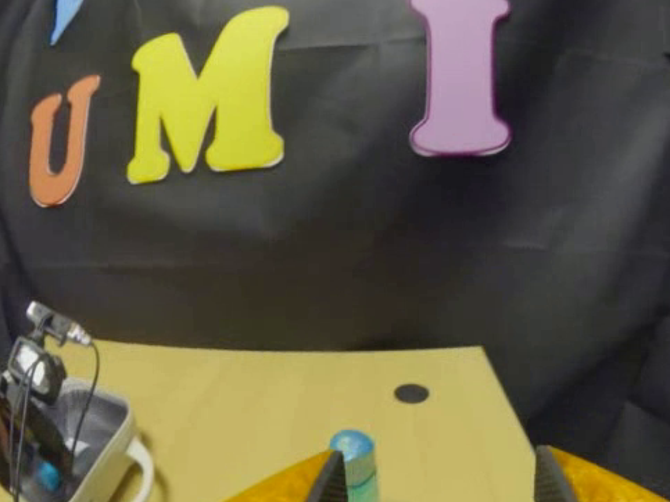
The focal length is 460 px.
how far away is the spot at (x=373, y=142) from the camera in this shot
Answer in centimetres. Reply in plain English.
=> The spot at (x=373, y=142) sits 76.3 cm from the camera.
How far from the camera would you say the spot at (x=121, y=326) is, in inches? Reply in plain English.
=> The spot at (x=121, y=326) sits 35.5 in from the camera.
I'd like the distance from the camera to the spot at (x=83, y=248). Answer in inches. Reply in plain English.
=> The spot at (x=83, y=248) is at a depth of 33.6 in.
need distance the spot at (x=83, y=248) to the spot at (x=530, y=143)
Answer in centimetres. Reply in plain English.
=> The distance from the spot at (x=83, y=248) to the spot at (x=530, y=143) is 90.2 cm.
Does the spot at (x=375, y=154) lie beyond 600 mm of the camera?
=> Yes.
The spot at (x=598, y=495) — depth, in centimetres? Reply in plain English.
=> Seen from the camera, the spot at (x=598, y=495) lies at a depth of 8.8 cm.
